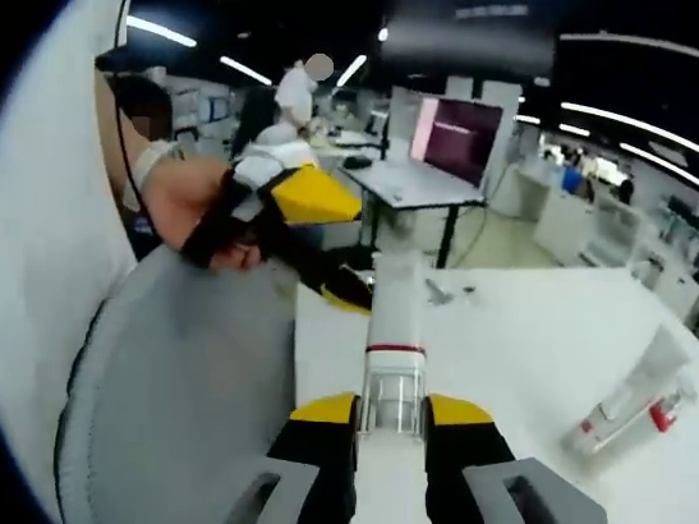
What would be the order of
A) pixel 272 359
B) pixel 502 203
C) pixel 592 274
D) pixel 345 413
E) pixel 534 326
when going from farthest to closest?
pixel 502 203 → pixel 592 274 → pixel 534 326 → pixel 272 359 → pixel 345 413

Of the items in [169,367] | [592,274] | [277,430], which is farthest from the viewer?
[592,274]

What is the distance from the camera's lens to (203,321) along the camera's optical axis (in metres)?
0.236

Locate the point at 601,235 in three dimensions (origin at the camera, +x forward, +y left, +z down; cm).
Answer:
(129.7, -177.0, -21.3)

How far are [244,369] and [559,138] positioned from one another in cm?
543.9

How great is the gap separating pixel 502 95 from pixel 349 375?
451.4cm

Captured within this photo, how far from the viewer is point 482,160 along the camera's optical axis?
1.837 ft

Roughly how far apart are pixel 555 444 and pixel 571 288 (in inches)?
18.76

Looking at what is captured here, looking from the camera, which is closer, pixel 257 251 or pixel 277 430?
pixel 257 251

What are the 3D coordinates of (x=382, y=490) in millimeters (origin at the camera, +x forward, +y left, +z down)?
(191, -22, 219)

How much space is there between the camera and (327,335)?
1.236ft

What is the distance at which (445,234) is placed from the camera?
855mm

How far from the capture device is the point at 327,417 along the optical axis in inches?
3.25

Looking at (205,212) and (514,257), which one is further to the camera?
(514,257)

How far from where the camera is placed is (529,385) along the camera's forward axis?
11.48 inches

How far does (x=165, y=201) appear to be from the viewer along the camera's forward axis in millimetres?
195

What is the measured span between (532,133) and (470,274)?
4.708 metres

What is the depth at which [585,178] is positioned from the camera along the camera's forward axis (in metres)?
1.873

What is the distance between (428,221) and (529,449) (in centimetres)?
195.9

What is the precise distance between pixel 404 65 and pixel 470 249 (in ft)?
6.482

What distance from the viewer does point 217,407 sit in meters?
0.211

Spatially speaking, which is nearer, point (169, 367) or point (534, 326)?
point (169, 367)

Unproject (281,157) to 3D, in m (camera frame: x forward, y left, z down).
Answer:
(0.215, 0.060, -0.088)
